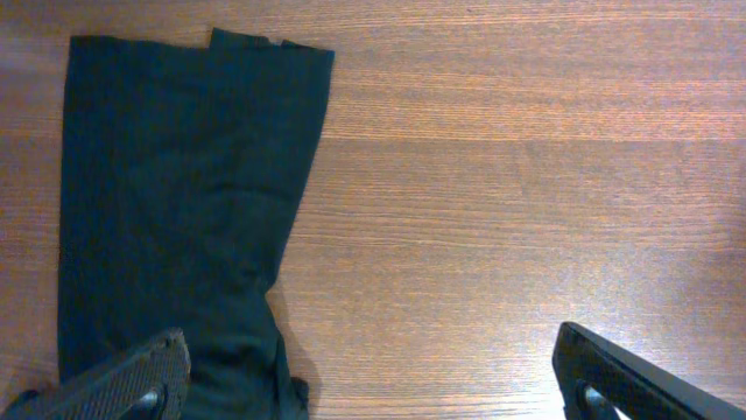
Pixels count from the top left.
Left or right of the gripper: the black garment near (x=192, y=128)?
My answer: left.
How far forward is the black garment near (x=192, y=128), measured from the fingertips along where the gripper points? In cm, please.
29.6 centimetres from the fingertips.
